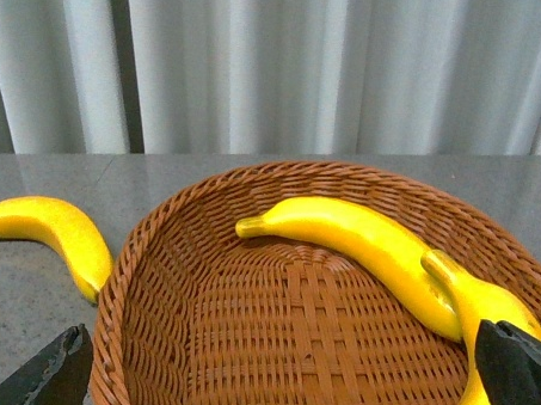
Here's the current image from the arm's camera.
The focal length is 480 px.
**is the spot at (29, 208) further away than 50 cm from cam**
No

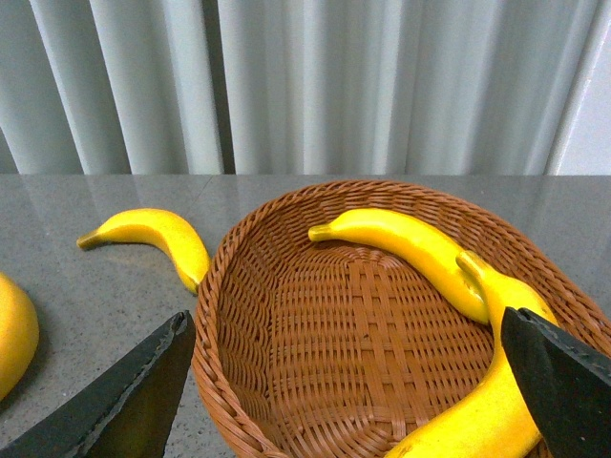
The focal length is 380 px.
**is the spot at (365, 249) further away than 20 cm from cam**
Yes

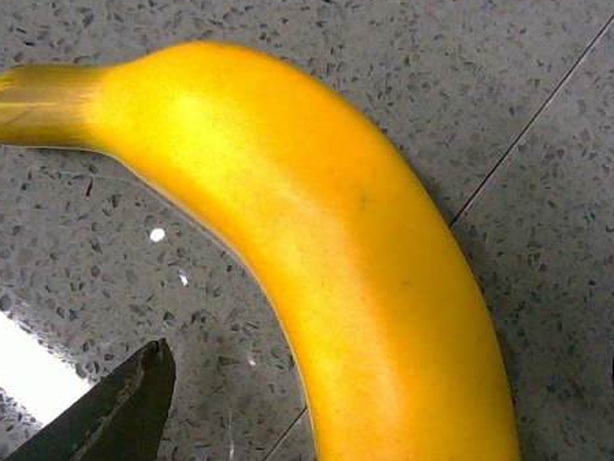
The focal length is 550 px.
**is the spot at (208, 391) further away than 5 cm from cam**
Yes

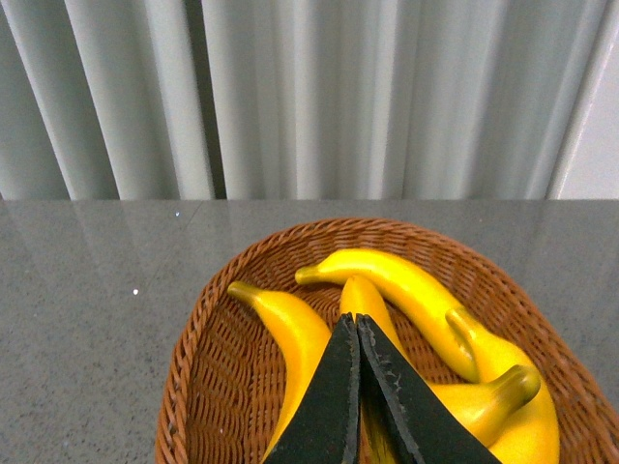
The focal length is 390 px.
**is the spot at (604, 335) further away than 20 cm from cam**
Yes

